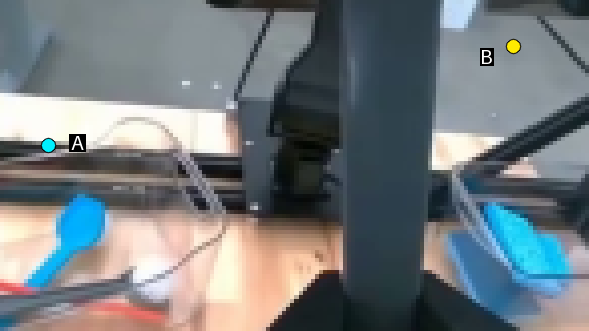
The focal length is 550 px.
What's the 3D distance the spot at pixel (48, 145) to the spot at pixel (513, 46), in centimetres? 327.2 centimeters
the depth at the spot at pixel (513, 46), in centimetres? 335.5 centimeters
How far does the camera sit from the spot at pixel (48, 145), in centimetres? 59.5 centimeters
